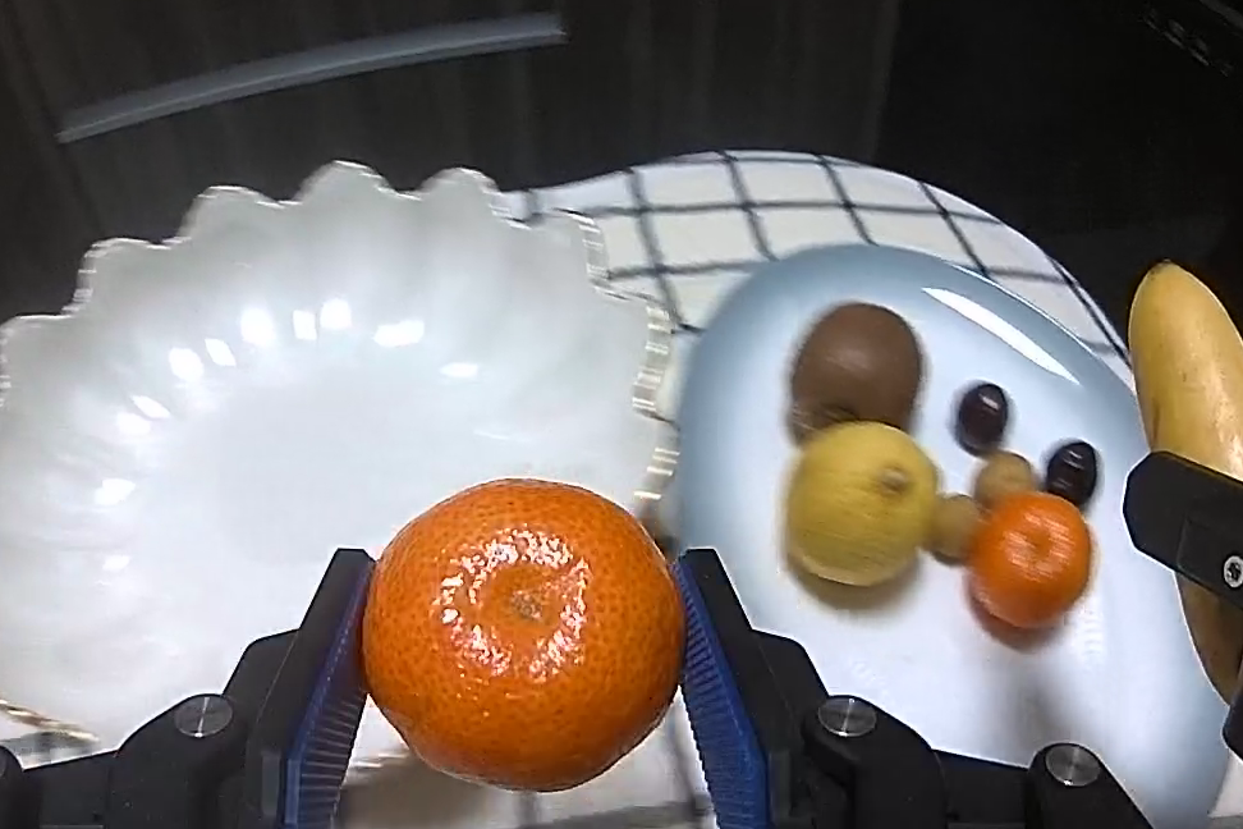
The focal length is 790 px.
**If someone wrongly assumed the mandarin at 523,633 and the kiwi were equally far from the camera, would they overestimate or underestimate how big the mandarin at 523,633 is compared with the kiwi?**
overestimate

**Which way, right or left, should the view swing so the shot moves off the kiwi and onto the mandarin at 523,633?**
left

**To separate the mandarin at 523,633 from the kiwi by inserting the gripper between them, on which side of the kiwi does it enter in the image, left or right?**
left

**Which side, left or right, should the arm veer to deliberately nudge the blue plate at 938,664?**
right

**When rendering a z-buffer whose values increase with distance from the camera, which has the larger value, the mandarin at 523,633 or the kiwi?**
the kiwi

